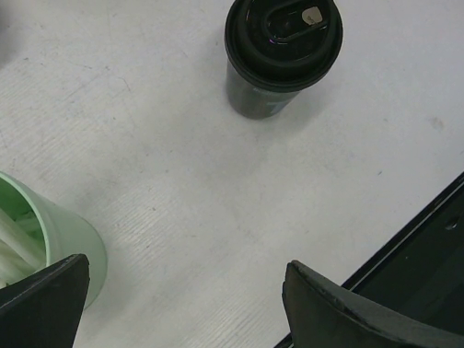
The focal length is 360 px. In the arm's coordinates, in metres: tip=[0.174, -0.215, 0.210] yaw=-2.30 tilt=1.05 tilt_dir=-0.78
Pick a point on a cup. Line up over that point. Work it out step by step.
Cup: at (284, 44)
Going straight down, the gripper lands at: (176, 275)
Offset right in the picture ≈ 0.073 m
Offset up in the picture ≈ 0.163 m
Picture right, in the arm's axes = (cos(yaw), sin(yaw)) = (cos(-2.30), sin(-2.30)) = (-0.666, -0.746)
Picture up, in the arm's axes = (-sin(yaw), cos(yaw)) = (0.746, -0.666)
Move = offset right × picture right + offset up × picture up = 0.073 × (-0.666, -0.746) + 0.163 × (0.746, -0.666) = (0.073, -0.163) m
New position = tip + move = (0.174, -0.215) + (0.073, -0.163) = (0.247, -0.378) m
Distance to move = √(0.073² + (-0.163)²) = 0.179 m
Lined up already (within 0.02 m)? 0.179 ≥ 0.02, so no
